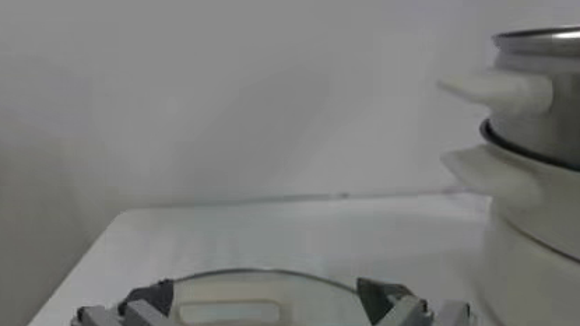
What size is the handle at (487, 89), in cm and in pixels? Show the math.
Physical span ≈ 7.9 cm
Opposite edges: (438, 83), (553, 99)
Apparent span = √((553 − 438)² + (99 − 83)²) = 116 px
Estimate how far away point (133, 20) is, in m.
0.609
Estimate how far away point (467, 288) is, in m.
0.412
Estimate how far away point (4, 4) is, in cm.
61.4
